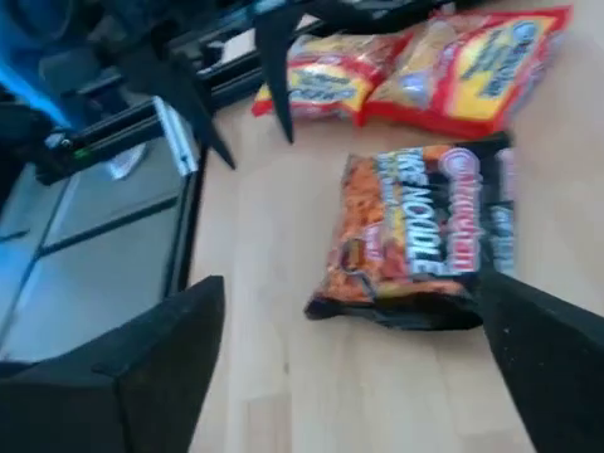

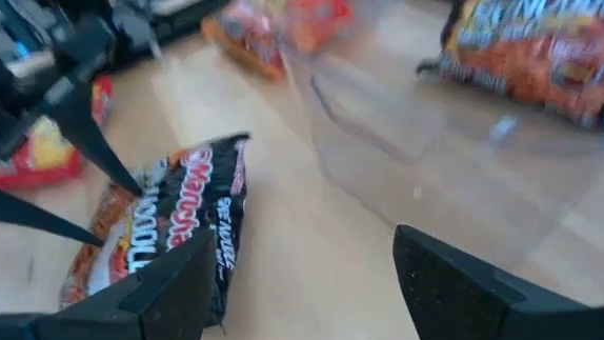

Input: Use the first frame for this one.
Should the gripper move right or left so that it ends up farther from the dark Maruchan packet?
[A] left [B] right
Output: A
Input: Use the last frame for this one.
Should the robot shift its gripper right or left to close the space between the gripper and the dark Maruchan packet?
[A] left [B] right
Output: A
